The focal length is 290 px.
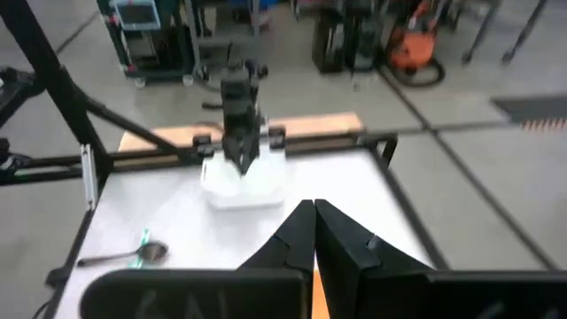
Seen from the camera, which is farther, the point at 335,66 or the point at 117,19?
the point at 335,66

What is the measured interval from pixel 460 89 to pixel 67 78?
3226 mm

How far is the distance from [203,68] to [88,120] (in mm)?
2343

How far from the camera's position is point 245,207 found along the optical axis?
67.4cm

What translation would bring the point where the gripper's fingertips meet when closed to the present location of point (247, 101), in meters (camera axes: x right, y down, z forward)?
(-0.079, -0.131, 0.429)

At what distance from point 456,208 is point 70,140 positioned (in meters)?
2.72

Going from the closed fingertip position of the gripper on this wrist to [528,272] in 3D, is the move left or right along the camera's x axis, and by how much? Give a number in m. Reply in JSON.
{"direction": "right", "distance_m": 0.019}

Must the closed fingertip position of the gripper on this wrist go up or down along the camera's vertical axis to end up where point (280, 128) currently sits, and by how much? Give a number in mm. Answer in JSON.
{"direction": "up", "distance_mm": 84}

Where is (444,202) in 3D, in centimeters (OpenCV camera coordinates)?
(102.9, 26.5, 183.1)

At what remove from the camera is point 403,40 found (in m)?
2.81

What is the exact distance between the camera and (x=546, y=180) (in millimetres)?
1989

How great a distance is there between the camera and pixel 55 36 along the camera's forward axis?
3324 mm

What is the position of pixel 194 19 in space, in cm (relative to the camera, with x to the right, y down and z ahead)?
(-79.3, -125.8, 252.1)

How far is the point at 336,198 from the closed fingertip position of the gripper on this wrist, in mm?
615

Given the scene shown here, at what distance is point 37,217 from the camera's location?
5.207 feet

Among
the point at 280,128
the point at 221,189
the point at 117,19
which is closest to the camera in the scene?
the point at 280,128

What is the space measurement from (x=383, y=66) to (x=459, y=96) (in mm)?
827

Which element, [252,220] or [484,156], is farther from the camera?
[484,156]

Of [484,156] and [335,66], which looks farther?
[335,66]

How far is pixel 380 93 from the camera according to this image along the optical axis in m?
2.76

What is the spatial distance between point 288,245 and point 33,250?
1924mm

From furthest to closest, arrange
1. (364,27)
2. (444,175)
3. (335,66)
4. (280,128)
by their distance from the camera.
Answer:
(335,66) > (364,27) > (444,175) > (280,128)

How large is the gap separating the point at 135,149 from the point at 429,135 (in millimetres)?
2211

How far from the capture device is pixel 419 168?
204.2cm

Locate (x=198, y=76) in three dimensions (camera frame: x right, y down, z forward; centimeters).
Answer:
(-83.7, -82.3, 278.1)

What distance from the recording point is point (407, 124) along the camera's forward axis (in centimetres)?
241.9

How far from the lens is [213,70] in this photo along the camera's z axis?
291.2 centimetres
